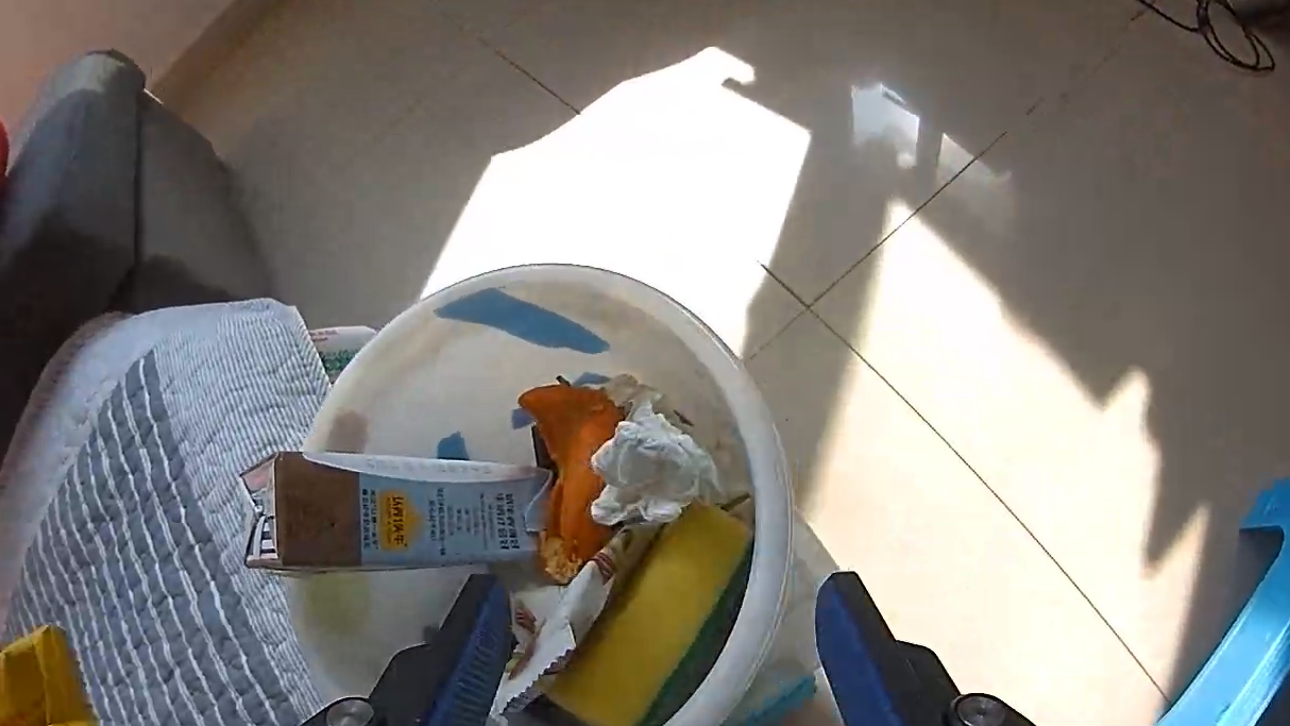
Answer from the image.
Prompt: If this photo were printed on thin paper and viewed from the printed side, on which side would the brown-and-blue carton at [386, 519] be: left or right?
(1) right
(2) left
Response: 2

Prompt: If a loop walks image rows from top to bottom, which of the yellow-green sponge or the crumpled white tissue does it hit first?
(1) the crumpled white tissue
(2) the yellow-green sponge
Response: 1

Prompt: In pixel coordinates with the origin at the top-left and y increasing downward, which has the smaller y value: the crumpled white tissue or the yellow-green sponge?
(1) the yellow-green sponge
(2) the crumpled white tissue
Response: 2

